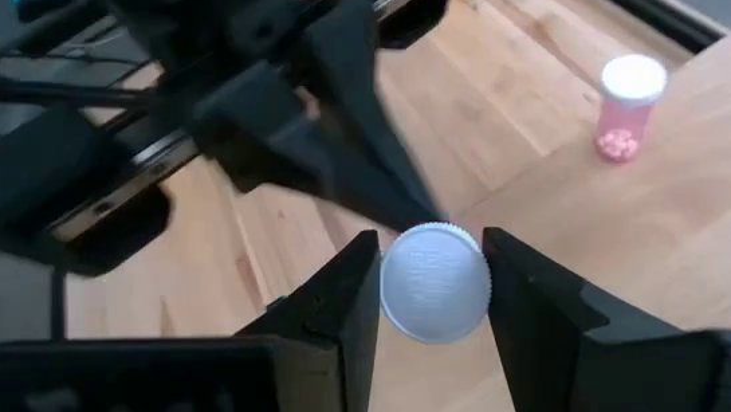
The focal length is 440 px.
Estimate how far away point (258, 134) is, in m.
0.136
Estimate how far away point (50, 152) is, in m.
0.127
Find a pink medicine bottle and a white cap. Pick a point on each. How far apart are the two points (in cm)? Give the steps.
Pink medicine bottle: pixel (633, 71), depth ≈ 19.8 cm
White cap: pixel (436, 285), depth ≈ 9.4 cm
Difference across the image ≈ 12.3 cm
Depth difference = 19.8 - 9.4 = 10.4 cm
Straight-line distance = sqrt(difference across the image^2 + depth difference^2) = sqrt(12.3^2 + 10.4^2) = 16.1 cm
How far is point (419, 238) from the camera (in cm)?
9.6
